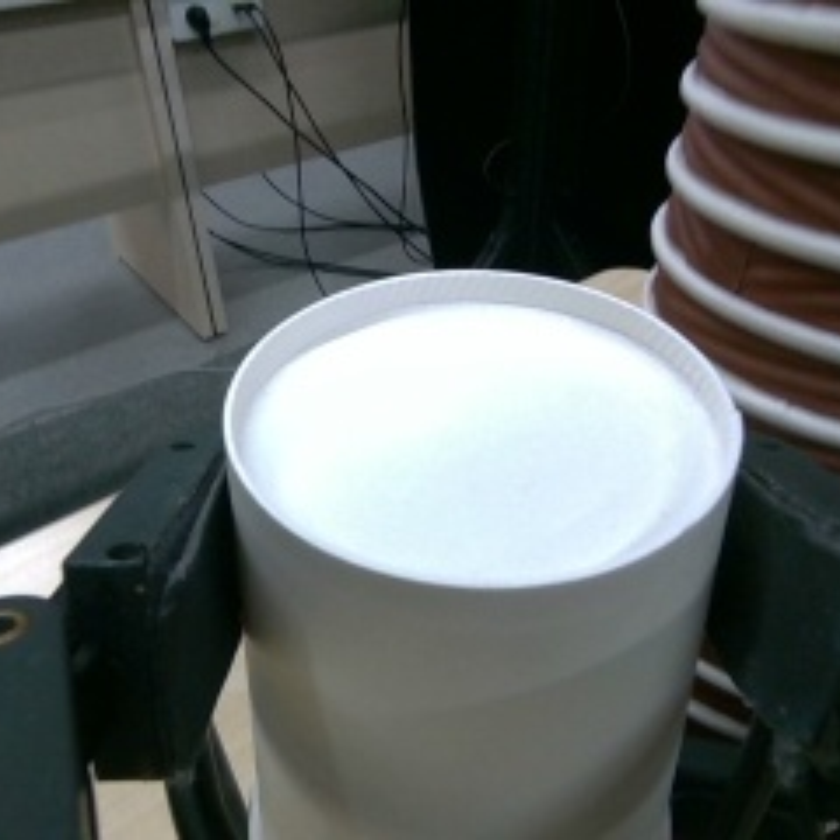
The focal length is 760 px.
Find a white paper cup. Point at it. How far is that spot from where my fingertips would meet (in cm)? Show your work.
Where the fingertips would meet: at (470, 471), depth ≈ 11.4 cm
White paper cup: at (484, 428), depth ≈ 8.7 cm
Forward = object depth - fingertip depth = 8.7 - 11.4 = -2.7 cm
Right of the fingertips ≈ -0.1 cm
Down from the fingertips ≈ -0.7 cm
Distance = √(forward² + right² + down²) = √((-2.7)² + (-0.1)² + (-0.7)²) = 2.8 cm
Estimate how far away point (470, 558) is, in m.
0.074
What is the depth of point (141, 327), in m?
1.675
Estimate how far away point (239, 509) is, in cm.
8.1
